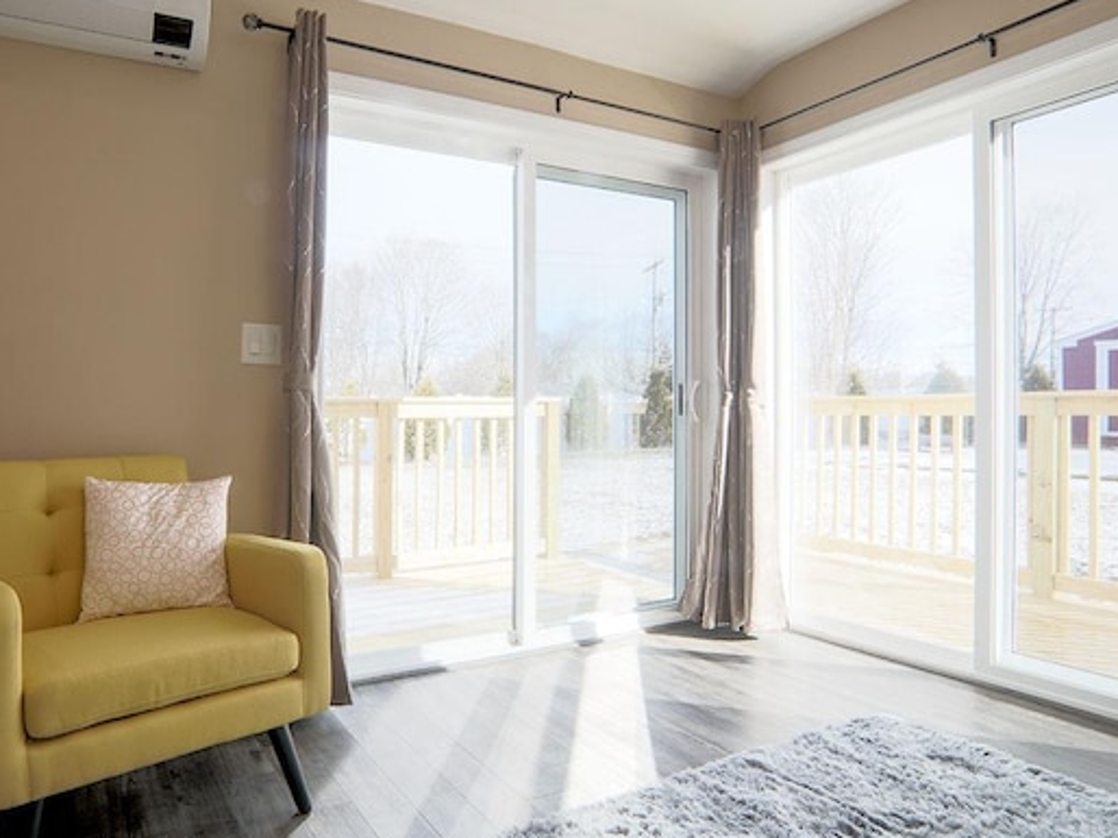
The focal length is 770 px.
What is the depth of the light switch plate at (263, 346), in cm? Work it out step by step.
Endpoints: (261, 323), (261, 365)
Real span ~ 14.4 cm
Span in the image = 365 - 323 = 42 px
Distance = focal length * real span / span in the image = 770 * 14.4 / 42 = 264.0 cm
